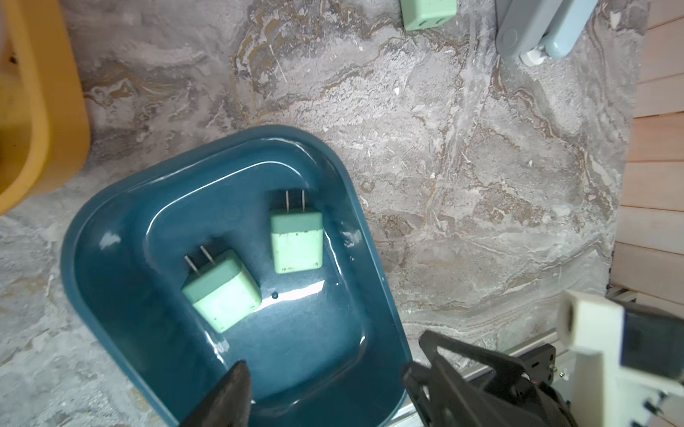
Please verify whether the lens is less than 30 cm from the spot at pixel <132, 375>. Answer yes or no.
yes
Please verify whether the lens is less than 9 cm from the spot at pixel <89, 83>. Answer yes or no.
no
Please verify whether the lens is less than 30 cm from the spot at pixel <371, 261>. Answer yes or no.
yes
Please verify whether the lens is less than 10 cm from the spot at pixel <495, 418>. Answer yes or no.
yes
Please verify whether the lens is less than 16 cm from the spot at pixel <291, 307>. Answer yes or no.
no
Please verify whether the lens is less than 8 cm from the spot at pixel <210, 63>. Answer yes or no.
no
